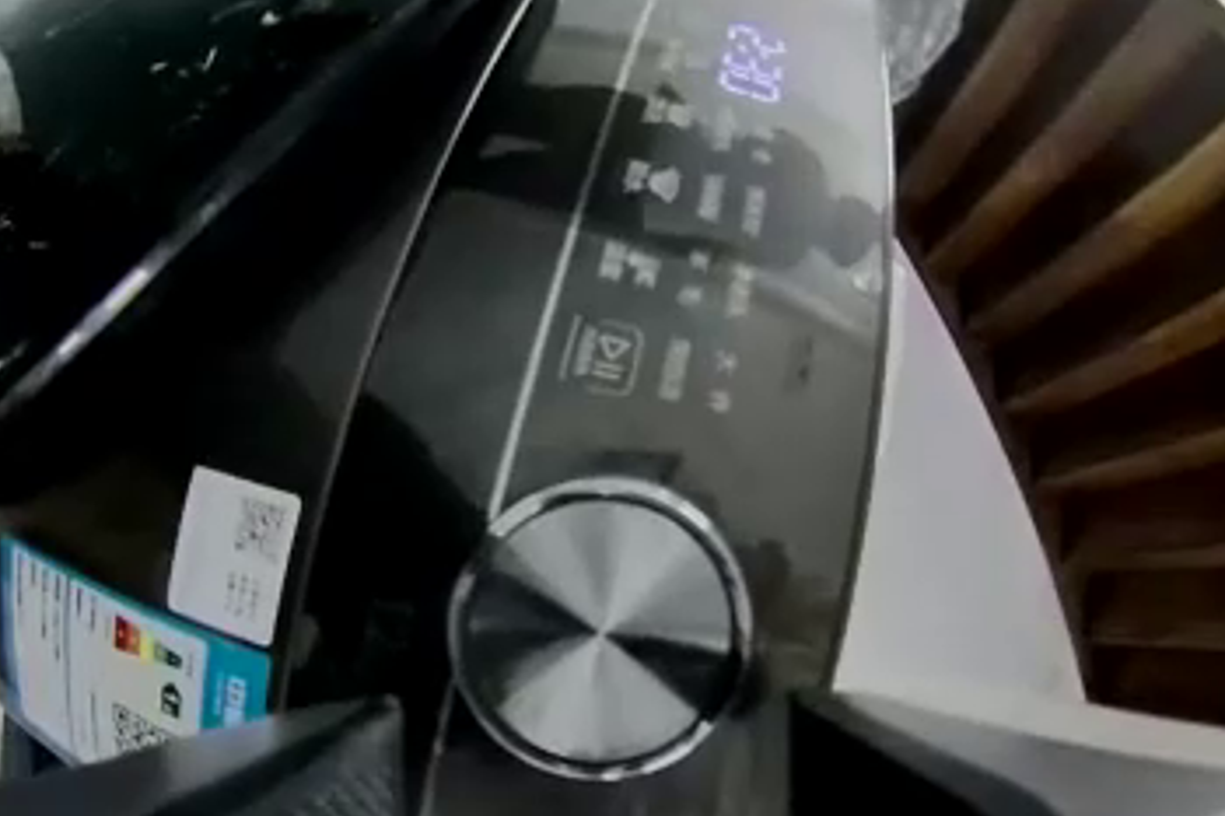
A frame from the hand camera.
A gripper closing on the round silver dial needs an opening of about 6cm.
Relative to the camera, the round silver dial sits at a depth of 11cm.
